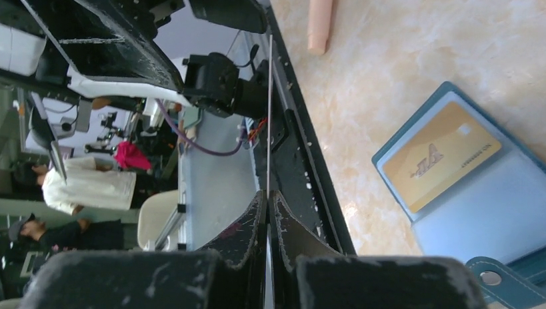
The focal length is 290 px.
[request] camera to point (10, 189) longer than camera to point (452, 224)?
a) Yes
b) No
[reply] a
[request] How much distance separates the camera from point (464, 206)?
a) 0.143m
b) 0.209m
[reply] b
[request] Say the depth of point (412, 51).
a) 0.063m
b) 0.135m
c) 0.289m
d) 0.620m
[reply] c
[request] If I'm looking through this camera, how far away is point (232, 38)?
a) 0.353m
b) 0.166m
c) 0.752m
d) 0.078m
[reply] c
